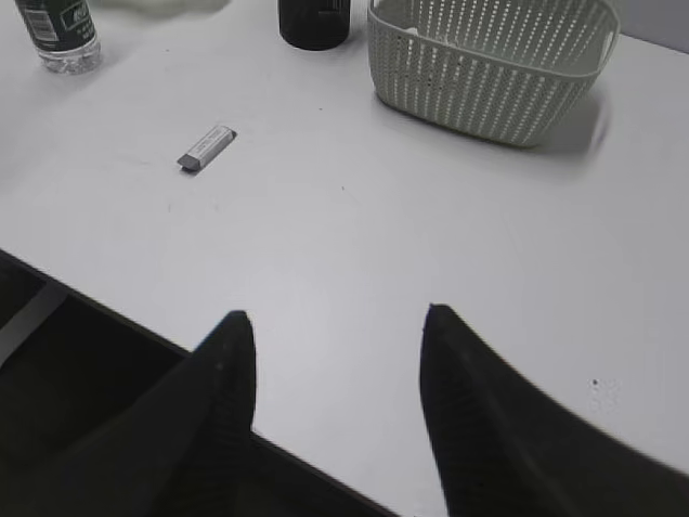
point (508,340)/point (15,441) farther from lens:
point (15,441)
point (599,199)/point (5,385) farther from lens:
point (5,385)
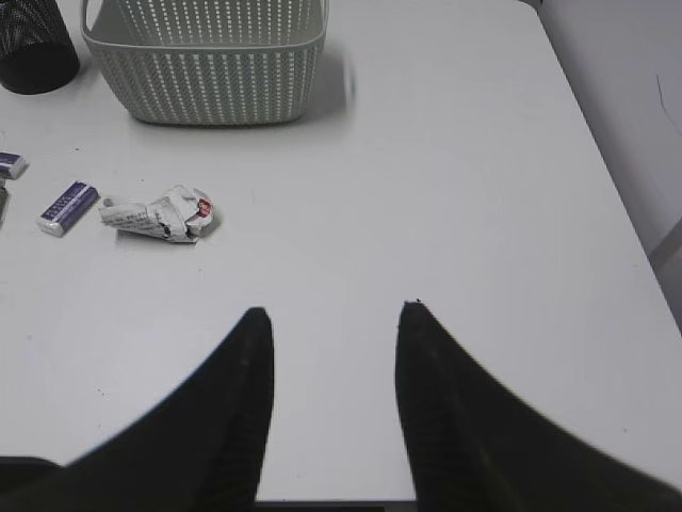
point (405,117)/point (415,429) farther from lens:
point (405,117)
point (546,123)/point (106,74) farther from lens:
point (546,123)
